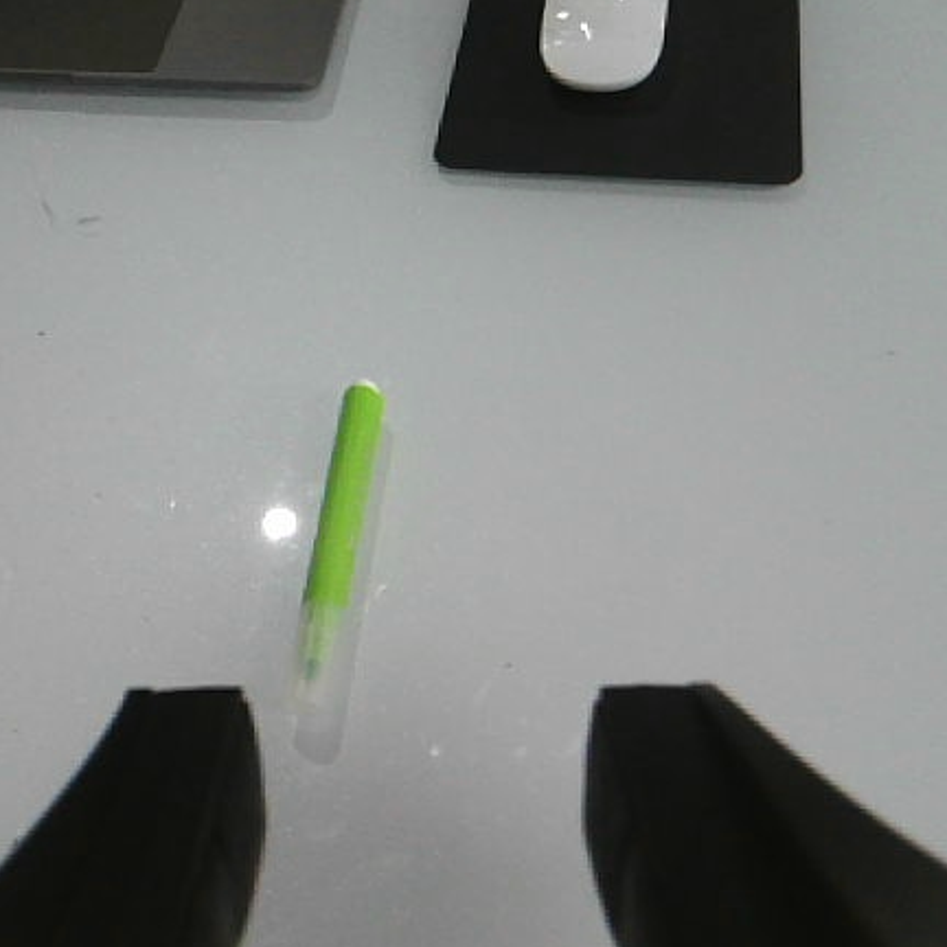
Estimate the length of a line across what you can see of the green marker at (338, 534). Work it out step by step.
True size: about 12.5 cm
Endpoints: (312, 705), (363, 382)
Size in the image = sqrt((363 - 312)^2 + (705 - 382)^2) = 327 px
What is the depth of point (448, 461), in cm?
41.2
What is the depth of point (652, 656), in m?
0.361
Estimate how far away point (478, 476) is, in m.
0.406
